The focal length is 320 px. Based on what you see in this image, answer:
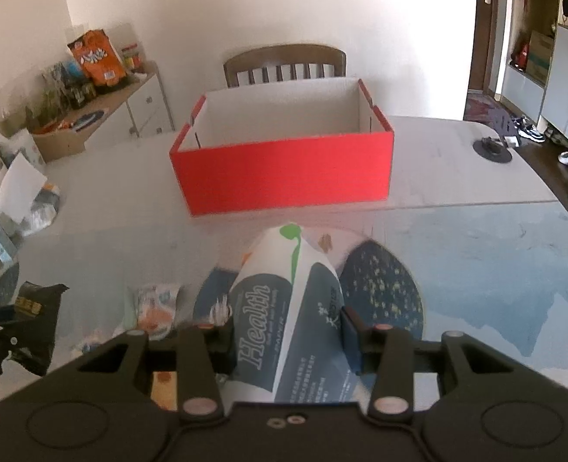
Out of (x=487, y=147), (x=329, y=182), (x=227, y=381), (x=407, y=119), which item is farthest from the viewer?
(x=407, y=119)

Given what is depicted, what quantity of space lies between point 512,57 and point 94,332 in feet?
10.827

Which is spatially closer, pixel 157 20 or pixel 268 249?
pixel 268 249

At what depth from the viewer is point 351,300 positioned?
330 mm

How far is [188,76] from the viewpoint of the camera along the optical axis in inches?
46.14

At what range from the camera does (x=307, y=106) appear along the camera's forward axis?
54.6cm

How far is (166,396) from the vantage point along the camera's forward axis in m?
0.225

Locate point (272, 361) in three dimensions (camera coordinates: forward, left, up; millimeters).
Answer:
(100, 4, -43)

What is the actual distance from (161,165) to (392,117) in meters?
0.471

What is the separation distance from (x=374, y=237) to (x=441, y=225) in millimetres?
97

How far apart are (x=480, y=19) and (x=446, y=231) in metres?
3.044

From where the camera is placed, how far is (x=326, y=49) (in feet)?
3.410

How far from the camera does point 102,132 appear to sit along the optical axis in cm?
79.4

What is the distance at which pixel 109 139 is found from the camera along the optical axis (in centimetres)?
83.4

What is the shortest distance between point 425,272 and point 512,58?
117.46 inches

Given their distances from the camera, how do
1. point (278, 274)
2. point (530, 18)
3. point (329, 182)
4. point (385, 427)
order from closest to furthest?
point (385, 427)
point (278, 274)
point (329, 182)
point (530, 18)

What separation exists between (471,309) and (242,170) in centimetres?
31.5

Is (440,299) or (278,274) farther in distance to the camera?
(440,299)

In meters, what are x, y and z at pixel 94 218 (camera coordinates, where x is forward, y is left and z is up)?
(0.489, 0.325, 0.022)

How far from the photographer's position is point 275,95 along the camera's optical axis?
53.2 centimetres

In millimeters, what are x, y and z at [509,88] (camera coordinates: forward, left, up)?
(2198, -2025, 1312)

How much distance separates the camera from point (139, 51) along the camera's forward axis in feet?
3.500

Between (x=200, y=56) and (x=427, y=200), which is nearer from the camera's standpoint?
(x=427, y=200)
